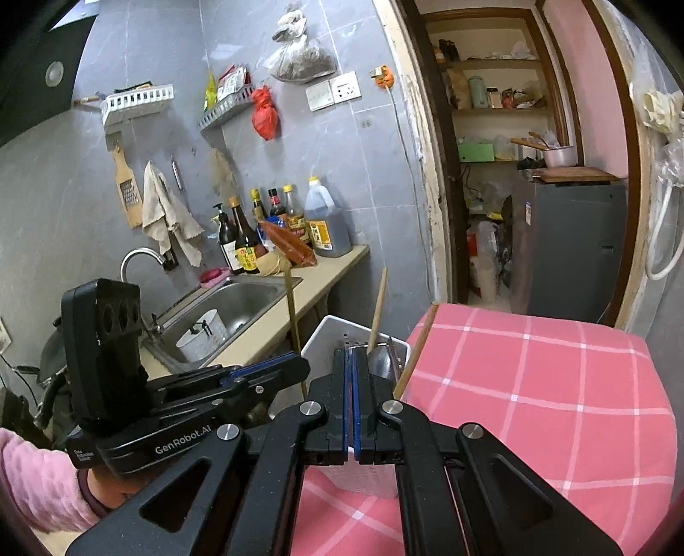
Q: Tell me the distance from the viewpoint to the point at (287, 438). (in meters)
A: I'd estimate 0.067 m.
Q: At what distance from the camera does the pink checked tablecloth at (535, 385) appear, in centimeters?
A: Roughly 26.9 cm.
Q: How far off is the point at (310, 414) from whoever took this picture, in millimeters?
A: Estimated at 79 mm.
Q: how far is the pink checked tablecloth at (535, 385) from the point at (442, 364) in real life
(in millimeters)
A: Roughly 146 mm in a straight line.
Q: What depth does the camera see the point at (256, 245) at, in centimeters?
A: Depth: 82.5 cm.
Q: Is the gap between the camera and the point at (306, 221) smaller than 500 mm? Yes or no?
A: No.
